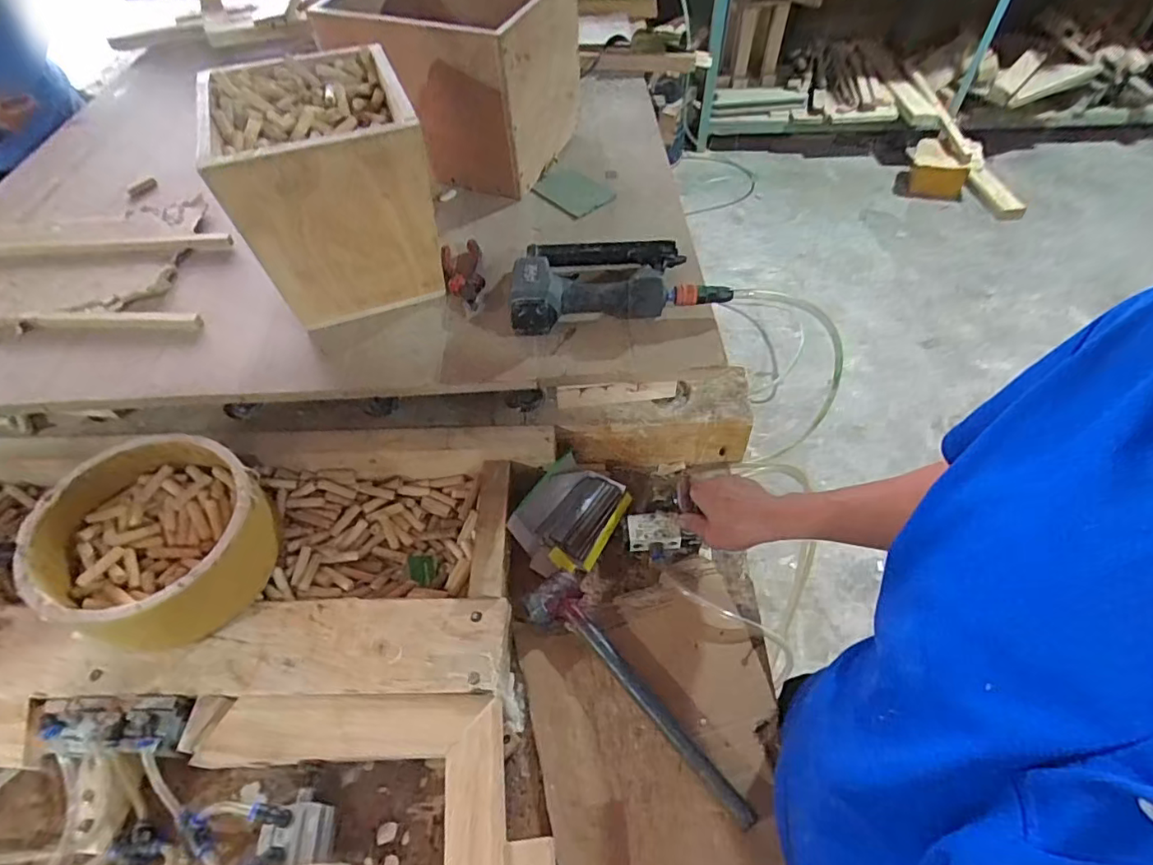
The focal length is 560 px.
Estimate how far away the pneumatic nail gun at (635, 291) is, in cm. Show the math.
Endpoints: (510, 312), (733, 290)
Actual size ~ 29.8 cm
Size in the image = sqrt((733 - 510)**2 + (312 - 290)**2) = 224 px
Distance = focal length * actual size / size in the image = 560 * 29.8 / 224 = 74.5 cm
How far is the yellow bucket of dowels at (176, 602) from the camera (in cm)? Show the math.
Endpoints: (16, 541), (279, 541)
Actual size ~ 29.8 cm
Size in the image = 279 - 16 = 263 px
Distance = focal length * actual size / size in the image = 560 * 29.8 / 263 = 63.5 cm
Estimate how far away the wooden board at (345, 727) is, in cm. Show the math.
Endpoints: (212, 727), (500, 723)
Actual size ~ 30.5 cm
Size in the image = sqrt((500 - 212)**2 + (727 - 723)**2) = 288 px
Distance = focal length * actual size / size in the image = 560 * 30.5 / 288 = 59.3 cm
